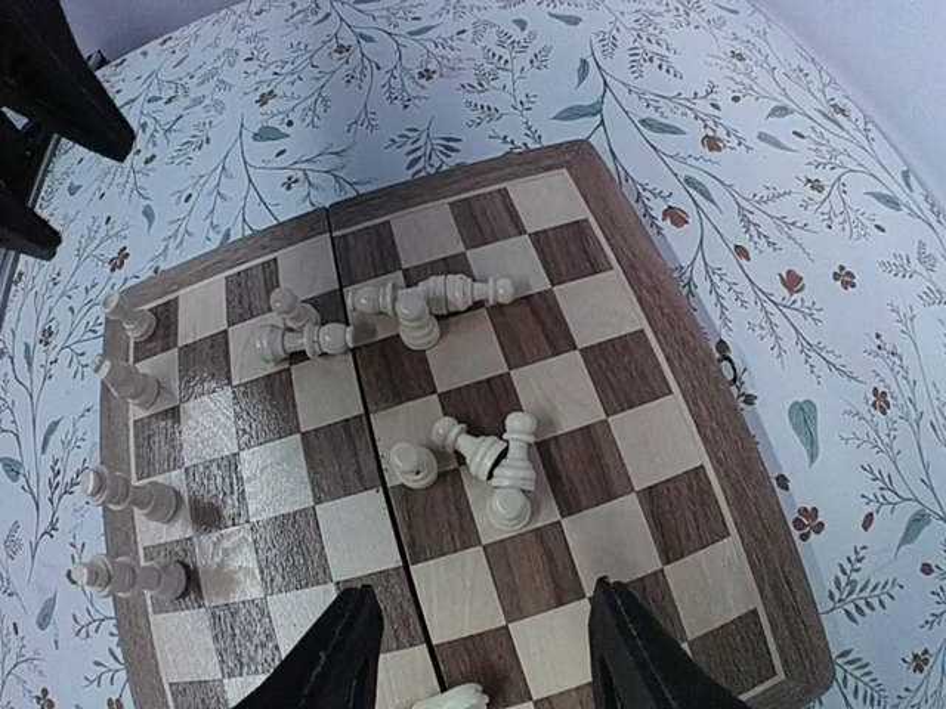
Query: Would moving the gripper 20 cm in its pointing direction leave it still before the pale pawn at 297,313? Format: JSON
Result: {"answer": false}
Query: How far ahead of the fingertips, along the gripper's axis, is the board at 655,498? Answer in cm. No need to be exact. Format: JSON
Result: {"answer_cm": 7}
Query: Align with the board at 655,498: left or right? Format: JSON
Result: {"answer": "right"}
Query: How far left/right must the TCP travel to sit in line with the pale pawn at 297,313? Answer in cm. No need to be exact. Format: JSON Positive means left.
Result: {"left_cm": 7}
